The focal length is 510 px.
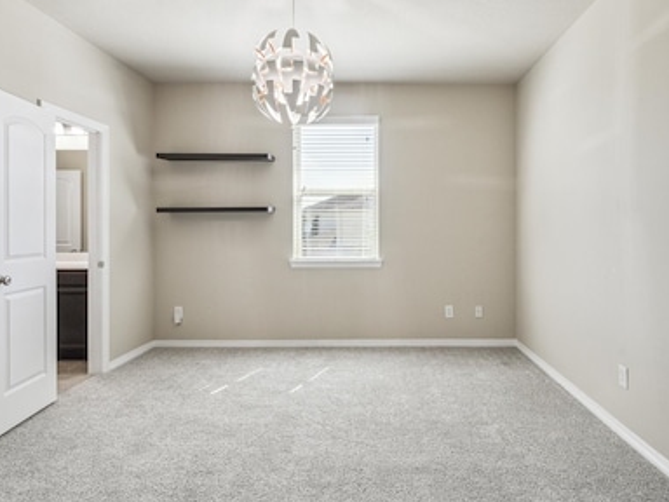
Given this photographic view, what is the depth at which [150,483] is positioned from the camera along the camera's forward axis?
2542 mm

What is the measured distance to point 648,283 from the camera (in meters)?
2.55

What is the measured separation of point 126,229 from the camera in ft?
15.9

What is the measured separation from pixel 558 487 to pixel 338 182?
3.53 meters

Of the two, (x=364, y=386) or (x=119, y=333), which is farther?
(x=119, y=333)

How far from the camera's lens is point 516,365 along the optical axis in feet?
14.4

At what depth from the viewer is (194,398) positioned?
3769 millimetres

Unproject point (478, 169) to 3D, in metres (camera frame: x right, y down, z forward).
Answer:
(1.46, -0.82, 5.06)

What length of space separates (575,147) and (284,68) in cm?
219

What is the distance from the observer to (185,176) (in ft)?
17.3

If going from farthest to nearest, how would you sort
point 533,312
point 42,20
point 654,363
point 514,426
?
point 533,312, point 42,20, point 514,426, point 654,363

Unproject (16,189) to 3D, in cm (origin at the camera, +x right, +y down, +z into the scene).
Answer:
(-189, -38, 326)

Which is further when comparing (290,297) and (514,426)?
(290,297)

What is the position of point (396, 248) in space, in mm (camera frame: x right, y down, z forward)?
(641, -30, 5153)

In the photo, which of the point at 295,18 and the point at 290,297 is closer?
the point at 295,18

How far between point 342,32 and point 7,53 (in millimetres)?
2156

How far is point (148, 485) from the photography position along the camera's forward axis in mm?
2527

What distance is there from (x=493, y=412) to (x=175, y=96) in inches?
164

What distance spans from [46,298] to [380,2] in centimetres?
294

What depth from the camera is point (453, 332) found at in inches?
202

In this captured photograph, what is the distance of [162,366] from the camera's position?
4.63 m

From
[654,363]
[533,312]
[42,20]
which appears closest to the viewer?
[654,363]

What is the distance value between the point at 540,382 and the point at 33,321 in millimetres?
3575
